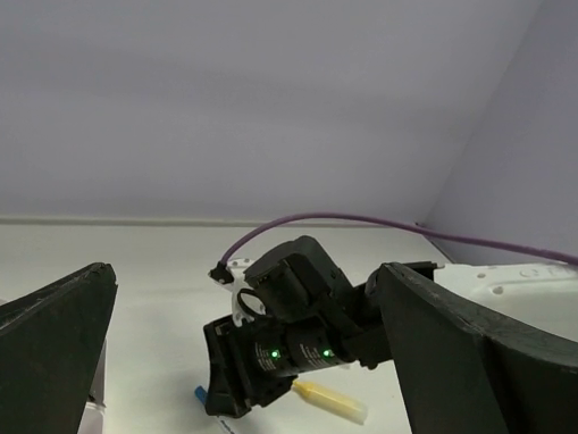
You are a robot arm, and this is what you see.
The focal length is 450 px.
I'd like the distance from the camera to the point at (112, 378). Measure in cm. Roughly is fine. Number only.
50
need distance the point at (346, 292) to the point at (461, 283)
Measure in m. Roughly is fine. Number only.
0.09
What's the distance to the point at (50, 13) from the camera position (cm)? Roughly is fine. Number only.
57
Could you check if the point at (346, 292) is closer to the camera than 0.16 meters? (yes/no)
no
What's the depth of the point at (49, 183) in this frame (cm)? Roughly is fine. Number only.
70
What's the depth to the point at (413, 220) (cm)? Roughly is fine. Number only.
114
